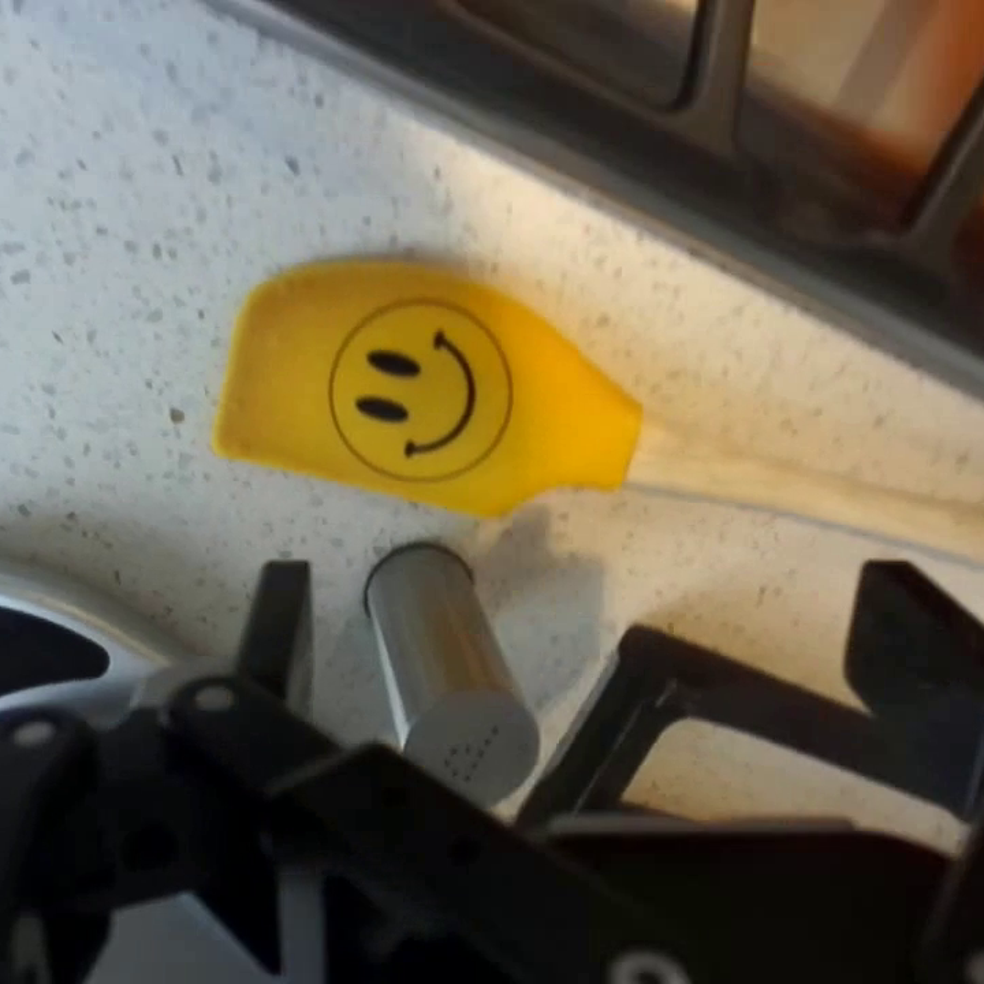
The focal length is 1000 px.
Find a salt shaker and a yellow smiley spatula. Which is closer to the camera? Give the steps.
Salt shaker: at (448, 670), depth ≈ 23.5 cm
Yellow smiley spatula: at (421, 388), depth ≈ 26.9 cm
Depths: 23.5 < 26.9
Closer to the camera: salt shaker
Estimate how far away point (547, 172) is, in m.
0.264
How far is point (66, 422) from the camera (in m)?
0.271
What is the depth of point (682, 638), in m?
0.323
